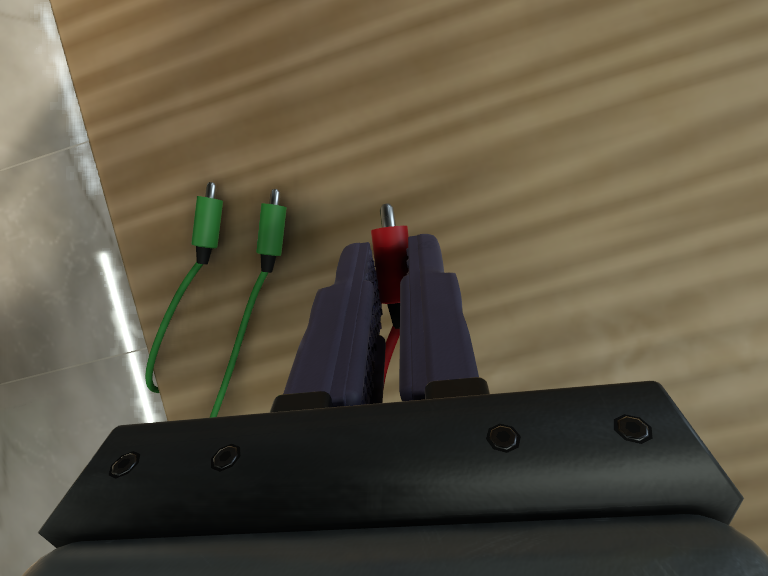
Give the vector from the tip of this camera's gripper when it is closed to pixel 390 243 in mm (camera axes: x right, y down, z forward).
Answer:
(-2, -10, -8)

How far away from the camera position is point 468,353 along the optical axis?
0.290 feet

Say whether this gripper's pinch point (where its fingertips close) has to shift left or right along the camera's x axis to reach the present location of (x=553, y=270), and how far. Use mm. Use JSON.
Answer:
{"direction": "right", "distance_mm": 89}

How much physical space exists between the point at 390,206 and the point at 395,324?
44 mm

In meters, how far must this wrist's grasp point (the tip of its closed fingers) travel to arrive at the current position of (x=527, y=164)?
0.114

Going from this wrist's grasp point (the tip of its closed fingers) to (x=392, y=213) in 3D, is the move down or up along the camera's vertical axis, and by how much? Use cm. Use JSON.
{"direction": "up", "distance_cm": 2.1}

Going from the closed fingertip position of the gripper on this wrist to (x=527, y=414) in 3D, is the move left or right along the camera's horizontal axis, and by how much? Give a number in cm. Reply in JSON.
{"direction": "right", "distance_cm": 1.8}

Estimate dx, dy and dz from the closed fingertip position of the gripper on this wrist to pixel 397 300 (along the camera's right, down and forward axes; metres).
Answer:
(0.001, 0.011, -0.007)

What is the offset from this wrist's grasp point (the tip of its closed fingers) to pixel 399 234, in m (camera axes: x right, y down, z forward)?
(0.002, -0.013, -0.007)

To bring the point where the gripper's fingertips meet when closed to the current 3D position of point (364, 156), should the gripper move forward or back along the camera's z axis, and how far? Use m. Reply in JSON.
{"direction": "forward", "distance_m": 0.073}

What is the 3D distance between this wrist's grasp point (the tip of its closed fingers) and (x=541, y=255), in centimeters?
10.6

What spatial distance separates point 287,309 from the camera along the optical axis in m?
0.238

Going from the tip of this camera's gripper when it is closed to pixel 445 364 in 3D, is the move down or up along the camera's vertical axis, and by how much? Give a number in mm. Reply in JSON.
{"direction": "down", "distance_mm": 23}

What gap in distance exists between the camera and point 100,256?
1.179 m

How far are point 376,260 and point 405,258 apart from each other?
1.1cm

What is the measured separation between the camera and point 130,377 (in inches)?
47.09

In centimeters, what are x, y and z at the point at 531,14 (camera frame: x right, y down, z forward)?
(7.8, -14.4, 21.1)

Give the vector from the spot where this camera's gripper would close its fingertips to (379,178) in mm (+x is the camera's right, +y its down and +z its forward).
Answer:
(-7, -55, 73)

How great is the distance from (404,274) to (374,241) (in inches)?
0.66

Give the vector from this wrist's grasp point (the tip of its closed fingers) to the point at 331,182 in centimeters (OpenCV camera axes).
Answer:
(-3.4, -5.4, 7.7)
